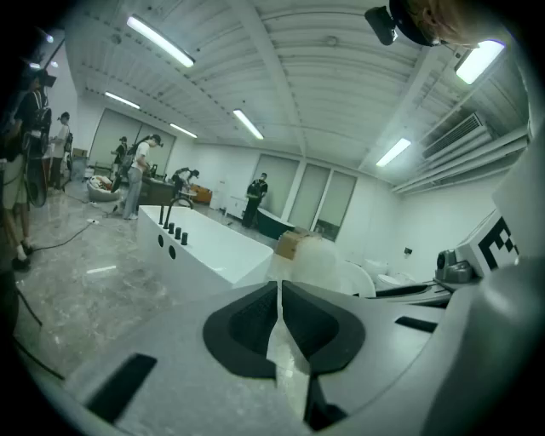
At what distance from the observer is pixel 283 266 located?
2161mm

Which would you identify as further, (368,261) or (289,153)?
(289,153)

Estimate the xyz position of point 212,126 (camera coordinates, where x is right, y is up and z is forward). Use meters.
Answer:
(-2.210, 3.200, 3.635)

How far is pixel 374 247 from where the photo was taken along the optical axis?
10.653 feet

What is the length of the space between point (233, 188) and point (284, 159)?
6.901 feet

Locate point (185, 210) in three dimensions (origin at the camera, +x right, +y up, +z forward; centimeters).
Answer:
(-125.8, 10.9, 156.4)

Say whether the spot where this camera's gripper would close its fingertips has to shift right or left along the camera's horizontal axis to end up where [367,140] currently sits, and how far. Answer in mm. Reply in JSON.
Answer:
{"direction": "right", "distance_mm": 1948}

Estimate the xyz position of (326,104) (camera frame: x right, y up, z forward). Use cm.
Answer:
(86.6, 197.7, 170.4)

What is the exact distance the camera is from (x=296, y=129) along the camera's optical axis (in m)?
2.550

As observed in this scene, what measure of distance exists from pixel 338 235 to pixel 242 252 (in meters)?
3.375

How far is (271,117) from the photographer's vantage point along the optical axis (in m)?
2.567

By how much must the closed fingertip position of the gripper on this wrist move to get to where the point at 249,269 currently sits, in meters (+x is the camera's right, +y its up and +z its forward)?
(-0.185, -0.289, 0.713)

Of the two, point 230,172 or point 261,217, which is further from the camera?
point 230,172

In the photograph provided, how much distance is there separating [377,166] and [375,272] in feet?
9.313

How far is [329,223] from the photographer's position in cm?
376.4

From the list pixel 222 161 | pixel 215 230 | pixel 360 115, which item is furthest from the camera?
pixel 222 161

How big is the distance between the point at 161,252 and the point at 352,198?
4.233 metres

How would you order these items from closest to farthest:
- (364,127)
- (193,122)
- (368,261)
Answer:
(364,127), (368,261), (193,122)

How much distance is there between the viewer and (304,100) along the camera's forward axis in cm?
176.6

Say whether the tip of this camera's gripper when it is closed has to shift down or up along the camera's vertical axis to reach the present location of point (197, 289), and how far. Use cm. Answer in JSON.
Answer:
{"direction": "down", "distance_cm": 43.8}

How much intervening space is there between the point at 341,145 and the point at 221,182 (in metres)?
4.079

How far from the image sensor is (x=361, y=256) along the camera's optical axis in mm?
3369

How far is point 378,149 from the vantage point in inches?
79.23

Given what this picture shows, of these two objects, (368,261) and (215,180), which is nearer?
(368,261)

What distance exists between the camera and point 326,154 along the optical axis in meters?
3.590

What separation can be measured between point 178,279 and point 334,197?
3998 millimetres

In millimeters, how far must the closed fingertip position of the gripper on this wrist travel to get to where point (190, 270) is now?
915
